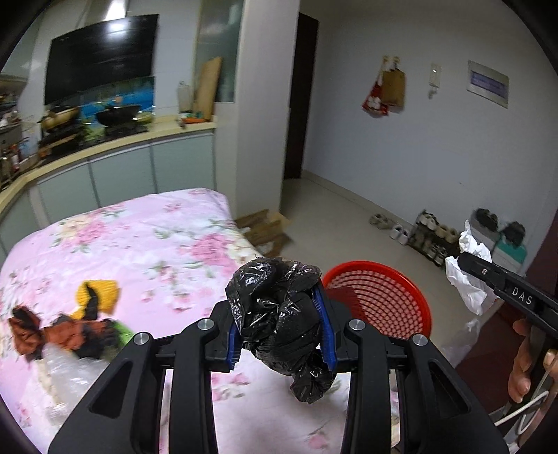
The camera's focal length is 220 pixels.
Q: The red basket located at (401, 297) closer than the crumpled black bag located at (279, 314)? Return JSON.
A: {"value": false}
Q: Give me the depth of the point at (435, 286). (Unit: feet) Return JSON.
A: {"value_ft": 4.0}
Q: What's the extra depth of the point at (316, 80) beyond the point at (171, 185)? (Unit: feet) Return JSON.
A: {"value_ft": 2.7}
Q: distance from camera to the point at (414, 208)? (Unit: feet) Return JSON.
A: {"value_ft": 5.5}
